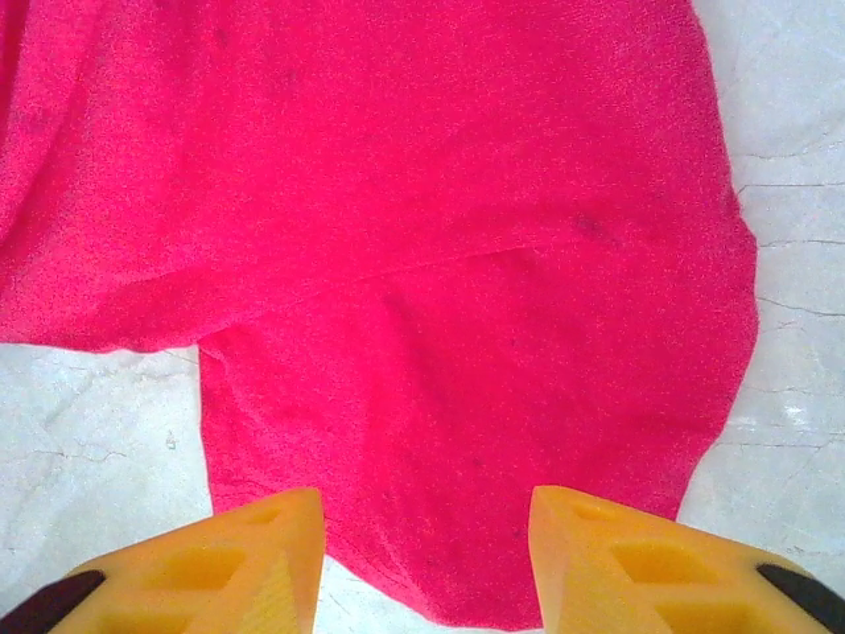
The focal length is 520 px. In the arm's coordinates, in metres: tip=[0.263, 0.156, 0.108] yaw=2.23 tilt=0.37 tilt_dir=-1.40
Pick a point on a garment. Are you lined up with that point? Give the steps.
Garment: pixel (462, 264)
Spot straight below the gripper: (511, 345)
Offset right in the image ≈ -0.018 m
Offset up in the image ≈ 0.028 m
Image right, in the arm's axes = (cos(yaw), sin(yaw)) = (cos(2.23), sin(2.23)) = (-0.612, 0.790)
Image up, in the arm's axes = (-sin(yaw), cos(yaw)) = (-0.790, -0.612)
Move = offset right × image right + offset up × image up = -0.018 × (-0.612, 0.790) + 0.028 × (-0.790, -0.612) = (-0.011, -0.031) m
Goal = tip + move = (0.263, 0.156) + (-0.011, -0.031) = (0.252, 0.125) m
Distance to move = √((-0.011)² + (-0.031)²) = 0.033 m
Lined up (within 0.02 m)? 0.033 ≥ 0.02, so no
